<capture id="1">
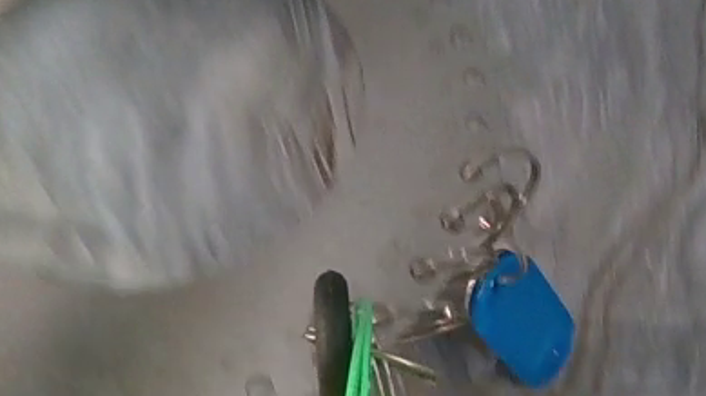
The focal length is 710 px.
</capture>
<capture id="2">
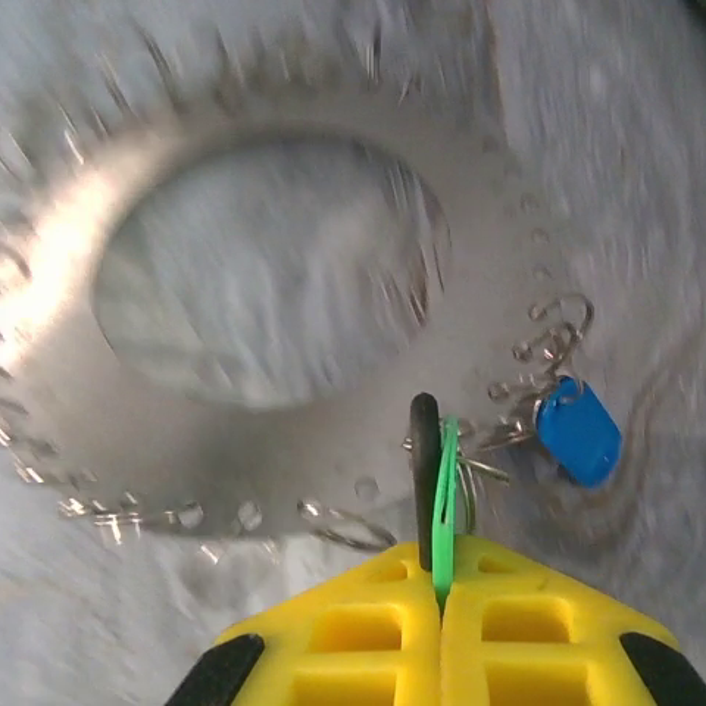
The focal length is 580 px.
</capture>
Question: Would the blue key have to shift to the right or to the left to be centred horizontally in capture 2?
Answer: left

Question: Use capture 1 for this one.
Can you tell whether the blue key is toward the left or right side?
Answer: right

